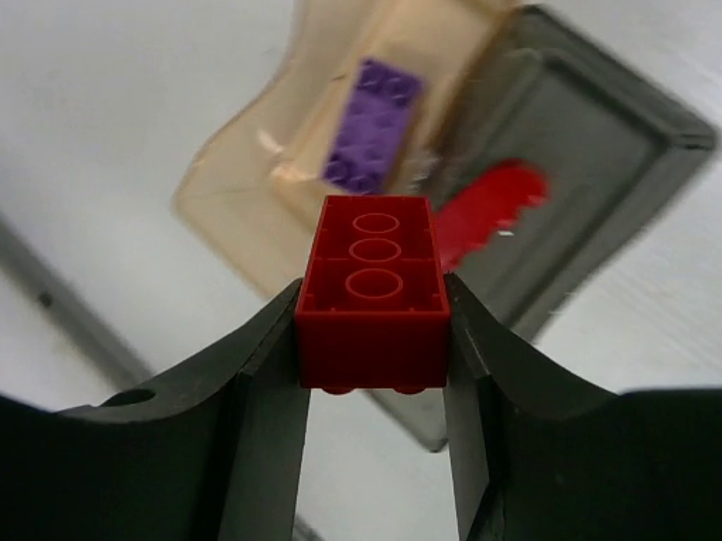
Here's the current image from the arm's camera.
In a depth map from this camera where larger values mean farther, would the red arched lego seen at (372,311) have a smaller value than the purple lego seen at (377,112)? yes
Suppose you skip the purple lego seen at (377,112) except when it is farther from the camera than the red arched lego seen at (372,311). Do you skip the purple lego seen at (377,112)? no
If the wrist turned the camera away from the grey tray seen at (551,102), would it be turning right or left? left
